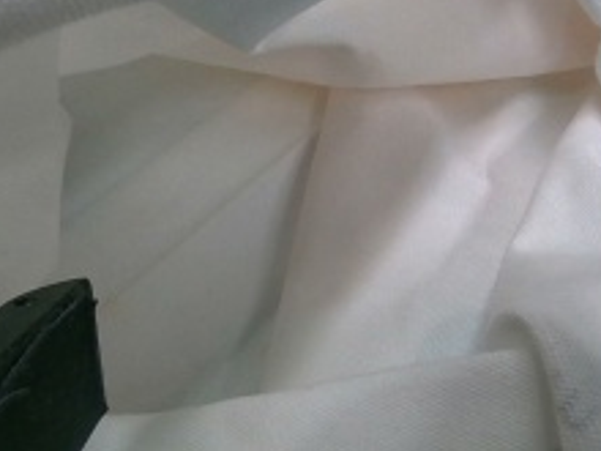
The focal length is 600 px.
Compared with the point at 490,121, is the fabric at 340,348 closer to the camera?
yes

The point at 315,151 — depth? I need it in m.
0.186 meters

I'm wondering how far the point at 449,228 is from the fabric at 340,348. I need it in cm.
5.0 centimeters

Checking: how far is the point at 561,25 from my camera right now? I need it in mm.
186 millimeters

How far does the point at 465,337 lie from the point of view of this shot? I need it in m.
0.151 meters

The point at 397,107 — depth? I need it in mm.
190 millimeters

